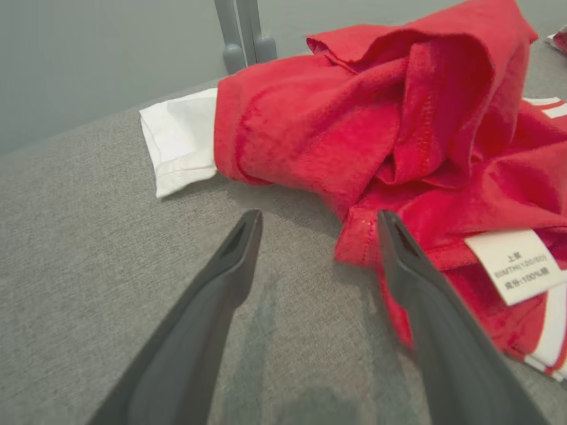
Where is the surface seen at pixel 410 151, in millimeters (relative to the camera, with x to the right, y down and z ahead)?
(57, -28, 125)

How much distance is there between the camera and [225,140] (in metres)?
0.146

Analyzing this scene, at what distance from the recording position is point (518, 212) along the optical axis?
109 mm

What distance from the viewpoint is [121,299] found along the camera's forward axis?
5.87 inches

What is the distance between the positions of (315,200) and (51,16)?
0.479 meters

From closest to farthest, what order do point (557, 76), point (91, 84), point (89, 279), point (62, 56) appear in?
1. point (89, 279)
2. point (557, 76)
3. point (62, 56)
4. point (91, 84)

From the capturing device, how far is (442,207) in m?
0.128

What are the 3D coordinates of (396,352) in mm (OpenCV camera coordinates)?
(50, 62, 124)

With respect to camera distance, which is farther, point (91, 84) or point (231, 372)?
point (91, 84)

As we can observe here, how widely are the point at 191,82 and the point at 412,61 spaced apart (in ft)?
1.734

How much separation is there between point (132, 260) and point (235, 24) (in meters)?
0.510

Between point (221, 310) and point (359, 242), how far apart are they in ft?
0.232

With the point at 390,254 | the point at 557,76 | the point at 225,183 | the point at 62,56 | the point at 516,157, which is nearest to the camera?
the point at 390,254

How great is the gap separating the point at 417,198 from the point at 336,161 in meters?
0.044

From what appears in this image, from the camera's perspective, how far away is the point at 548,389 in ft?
0.366

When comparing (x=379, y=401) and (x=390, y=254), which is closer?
(x=390, y=254)

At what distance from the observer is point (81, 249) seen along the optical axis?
16.8 centimetres

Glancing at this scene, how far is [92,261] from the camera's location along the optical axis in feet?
0.534

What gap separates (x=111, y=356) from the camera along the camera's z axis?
0.134 meters

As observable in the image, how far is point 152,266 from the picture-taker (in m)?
0.158

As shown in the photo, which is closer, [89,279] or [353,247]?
[353,247]

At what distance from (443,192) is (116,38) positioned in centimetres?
52.7

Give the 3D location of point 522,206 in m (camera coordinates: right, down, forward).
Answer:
(0.101, -0.002, 0.111)
